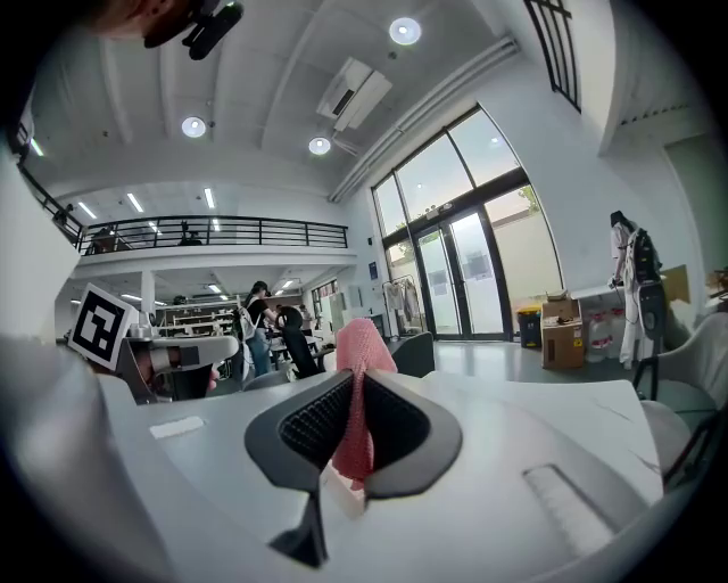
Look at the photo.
The actual distance between the surface at (214, 178) and the surface at (482, 296) is close to 6.54 meters.
The surface at (332, 315) sits deeper in the scene than the surface at (454, 343), by 2.36 meters.
Straight-line distance, the surface at (454, 343) to the surface at (420, 238): 2.25 meters.
For the surface at (420, 238) versus the surface at (387, 213), closer to the camera is the surface at (420, 238).
The 3D distance between the surface at (387, 213) and the surface at (332, 315) comes to 3.41 meters.
The picture puts the surface at (482, 193) at a depth of 2.34 meters.
